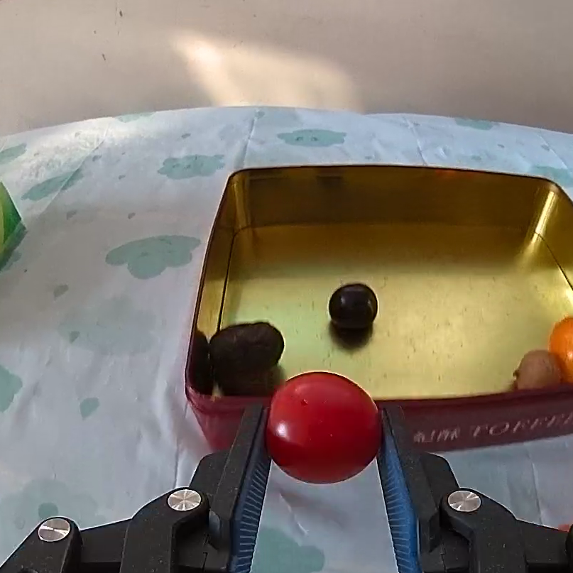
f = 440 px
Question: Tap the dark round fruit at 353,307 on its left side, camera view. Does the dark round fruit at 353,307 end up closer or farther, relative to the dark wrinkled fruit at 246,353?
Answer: farther

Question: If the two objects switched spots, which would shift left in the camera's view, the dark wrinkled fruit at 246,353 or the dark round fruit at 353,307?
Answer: the dark round fruit

